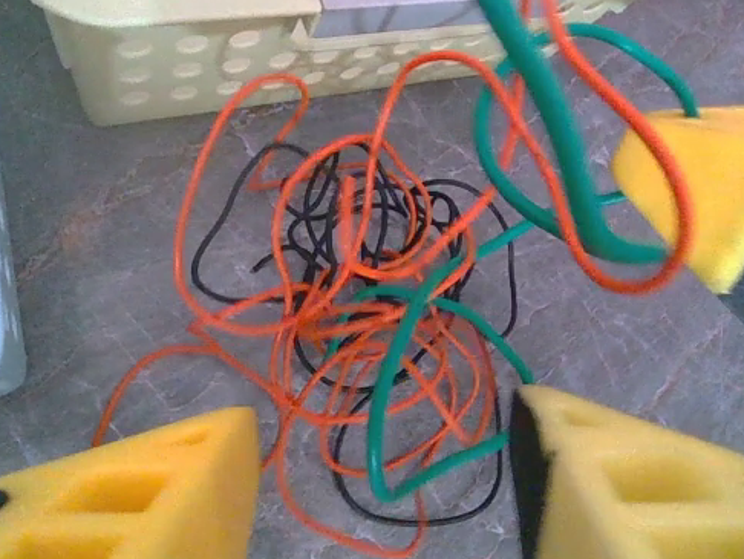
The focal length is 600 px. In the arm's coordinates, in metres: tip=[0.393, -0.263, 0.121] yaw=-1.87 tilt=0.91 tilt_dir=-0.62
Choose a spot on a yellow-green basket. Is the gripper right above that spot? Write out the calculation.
Yellow-green basket: at (182, 58)
Spot straight below the gripper: (256, 432)
Error right in the image: about -0.037 m
Error up in the image: about 0.096 m
Image right, in the arm's axes = (cos(yaw), sin(yaw)) = (cos(-1.87), sin(-1.87)) = (-0.295, -0.956)
Image up, in the arm's axes = (-sin(yaw), cos(yaw)) = (0.956, -0.295)
Move = error right * image right + error up * image up = -0.037 * (-0.295, -0.956) + 0.096 * (0.956, -0.295) = (0.103, 0.007) m
Target = tip + move = (0.393, -0.263) + (0.103, 0.007) = (0.496, -0.256) m
Length of the move = sqrt(0.103^2 + 0.007^2) = 0.103 m
Lined up (within 0.02 m)? 0.103 >= 0.02, so no
